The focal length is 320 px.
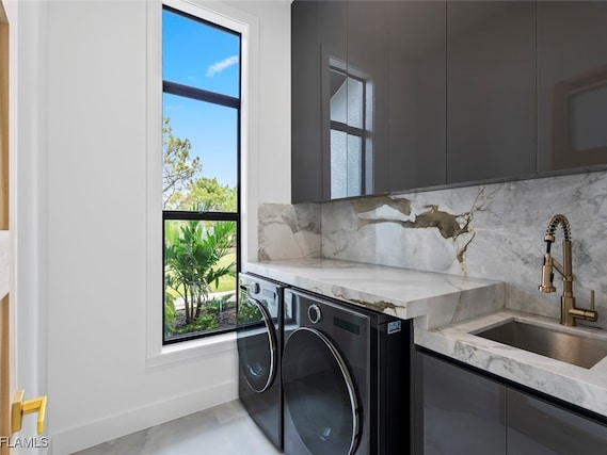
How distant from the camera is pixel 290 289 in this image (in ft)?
5.33

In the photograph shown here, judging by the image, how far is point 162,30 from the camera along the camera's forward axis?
210 centimetres

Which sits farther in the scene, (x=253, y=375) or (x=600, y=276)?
(x=253, y=375)

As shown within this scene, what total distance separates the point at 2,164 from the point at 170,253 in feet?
5.73

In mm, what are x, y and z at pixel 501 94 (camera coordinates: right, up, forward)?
(731, 490, 1141)

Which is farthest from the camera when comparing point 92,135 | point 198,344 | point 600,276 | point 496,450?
point 198,344

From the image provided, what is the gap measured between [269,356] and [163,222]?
1.12m

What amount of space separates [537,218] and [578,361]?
22.8 inches

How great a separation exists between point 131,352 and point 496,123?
223 centimetres

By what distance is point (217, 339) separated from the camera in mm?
2284

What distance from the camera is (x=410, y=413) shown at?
1.14m

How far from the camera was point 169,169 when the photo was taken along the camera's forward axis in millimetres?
2218

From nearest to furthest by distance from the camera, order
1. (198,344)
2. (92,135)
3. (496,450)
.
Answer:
(496,450)
(92,135)
(198,344)

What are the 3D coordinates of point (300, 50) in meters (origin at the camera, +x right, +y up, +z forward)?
(-0.02, 1.32, 2.37)

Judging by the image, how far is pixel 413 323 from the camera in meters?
1.15

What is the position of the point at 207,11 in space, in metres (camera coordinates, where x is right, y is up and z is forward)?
(-0.65, 1.47, 2.18)

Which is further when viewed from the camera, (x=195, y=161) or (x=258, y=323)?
(x=195, y=161)

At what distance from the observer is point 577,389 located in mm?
740

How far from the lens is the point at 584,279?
1.22 meters

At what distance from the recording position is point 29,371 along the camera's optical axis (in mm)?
1107

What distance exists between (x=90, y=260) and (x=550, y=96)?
2259mm

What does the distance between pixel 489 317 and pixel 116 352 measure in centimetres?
200

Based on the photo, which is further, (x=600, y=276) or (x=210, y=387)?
(x=210, y=387)
